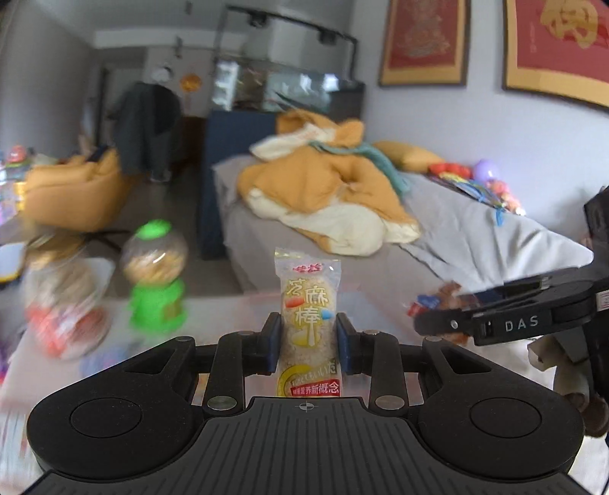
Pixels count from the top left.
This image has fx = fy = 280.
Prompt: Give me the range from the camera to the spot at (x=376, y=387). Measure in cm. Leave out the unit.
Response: 6.7

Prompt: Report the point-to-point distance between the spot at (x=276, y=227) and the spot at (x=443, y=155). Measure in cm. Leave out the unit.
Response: 88.7

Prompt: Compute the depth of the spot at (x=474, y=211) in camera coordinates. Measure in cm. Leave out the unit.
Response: 88.2

